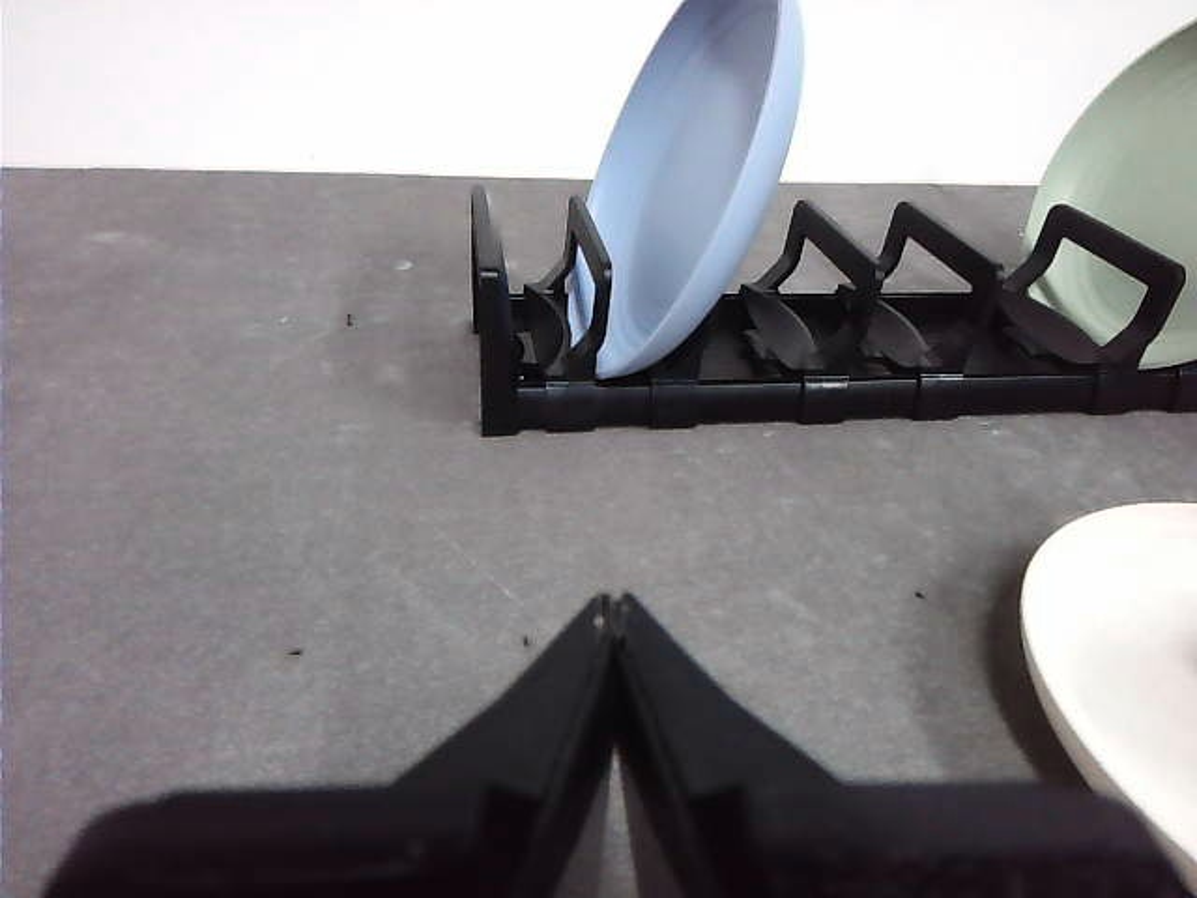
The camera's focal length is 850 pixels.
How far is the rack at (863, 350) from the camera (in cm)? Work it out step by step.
True size ≈ 10.3 cm
Edge pixels: (830, 220), (837, 422)
Size in the image = sqrt((837 - 830)^2 + (422 - 220)^2) = 202 px
Distance from the camera = focal length * true size / size in the image = 850 * 10.3 / 202 = 43.3 cm
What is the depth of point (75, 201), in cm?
57.5
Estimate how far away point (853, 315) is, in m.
0.399
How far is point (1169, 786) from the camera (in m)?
0.249
